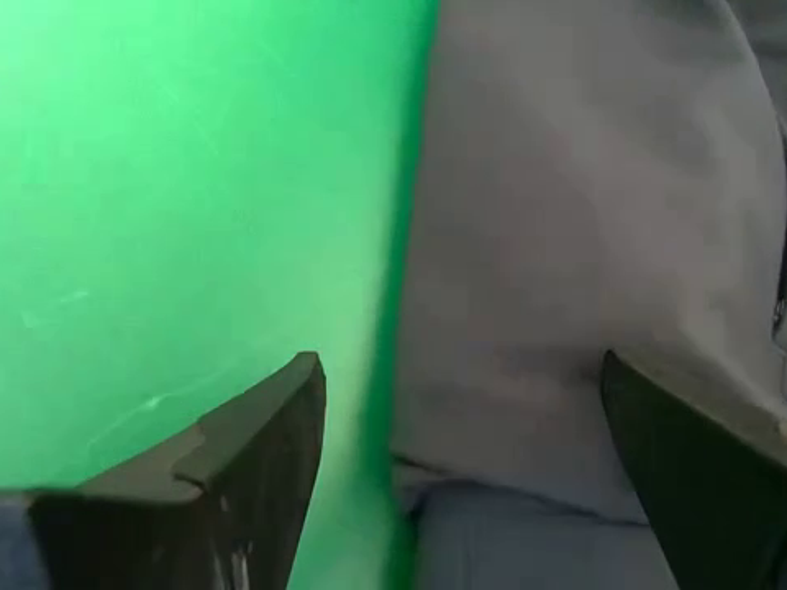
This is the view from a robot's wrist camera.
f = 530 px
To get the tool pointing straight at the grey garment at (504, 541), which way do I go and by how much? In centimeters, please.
right 0.8 cm / down 3.2 cm
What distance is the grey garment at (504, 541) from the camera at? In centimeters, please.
11.2 cm
